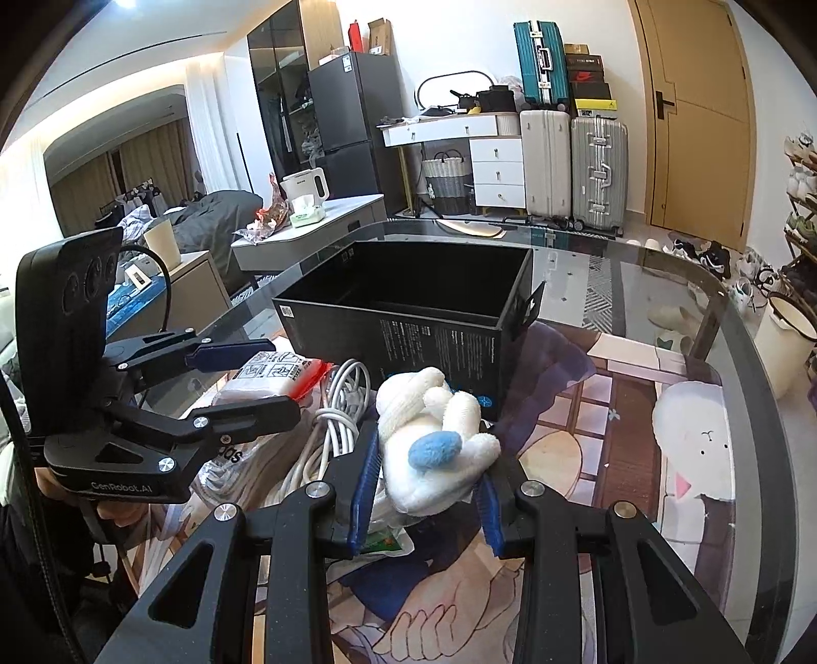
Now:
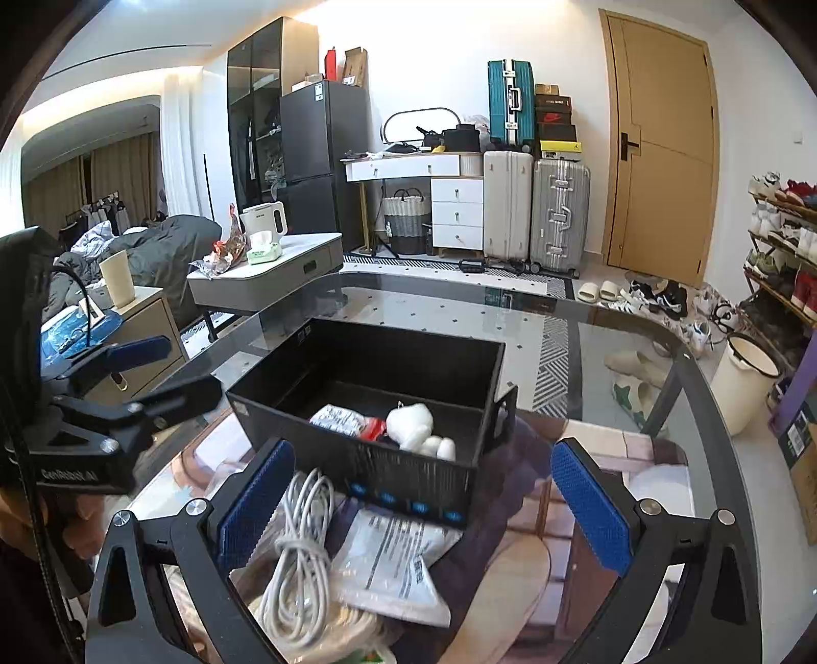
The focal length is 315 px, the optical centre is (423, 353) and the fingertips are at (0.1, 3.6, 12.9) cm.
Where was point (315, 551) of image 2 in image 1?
[344, 421]
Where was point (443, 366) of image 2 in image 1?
[475, 273]
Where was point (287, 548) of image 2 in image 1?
[319, 420]
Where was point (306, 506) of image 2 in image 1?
[340, 382]
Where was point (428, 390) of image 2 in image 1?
[462, 302]
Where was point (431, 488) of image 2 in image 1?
[460, 361]
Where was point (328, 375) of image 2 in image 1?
[371, 296]
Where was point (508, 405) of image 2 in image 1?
[535, 300]
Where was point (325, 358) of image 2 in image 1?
[367, 277]
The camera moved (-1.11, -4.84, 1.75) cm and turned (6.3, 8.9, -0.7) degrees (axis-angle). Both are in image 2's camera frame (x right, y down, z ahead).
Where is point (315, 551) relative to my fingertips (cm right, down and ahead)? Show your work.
Match in image 1: (344, 421)
Lens distortion: too large to triangulate
Depth by eye ~ 13.1 cm
Right of the camera ~ -5.6 cm
Down from the camera ~ 10.1 cm
From the fingertips = (right, down, depth) - fingertips = (-5.6, 10.1, 13.1) - (0.1, 3.6, 12.9) = (-5.7, 6.5, 0.2) cm
Between the fingers? no
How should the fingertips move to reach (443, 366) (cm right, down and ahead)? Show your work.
Match in image 1: (475, 273)
Lens distortion: small
Without the rotation = (475, 273) rotated by (-6.3, -8.9, 0.7) degrees = (426, 310)
Parallax in y = 310 - 366 = -56 px
Pixels from centre = 310 - 353 = -43 px
Depth = (focal length * move down - pixels from centre * move ahead) / parallax = (315 * (-4.84) - (-43) * 1.75) / (-56) = (-1524.6 - (-75.25)) / (-56) = -1449.35 / (-56) = 25.9 cm
Right of the camera = (x - centre x) * depth / focal length = (443 - 423) * 25.9 / 315 = 1.6 cm
Down from the camera = (y - centre y) * depth / focal length = (366 - 353) * 25.9 / 315 = 1.1 cm
From the fingertips = (right, down, depth) - fingertips = (1.6, 1.1, 25.9) - (0.1, 3.6, 12.9) = (1.5, -2.5, 13.0) cm
Between the fingers? no
